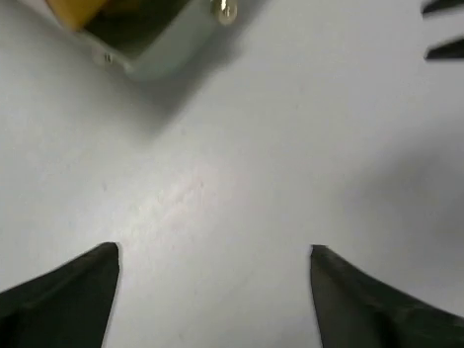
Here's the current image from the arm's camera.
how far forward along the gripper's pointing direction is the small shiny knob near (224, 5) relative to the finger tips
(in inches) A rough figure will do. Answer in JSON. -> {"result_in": 10}
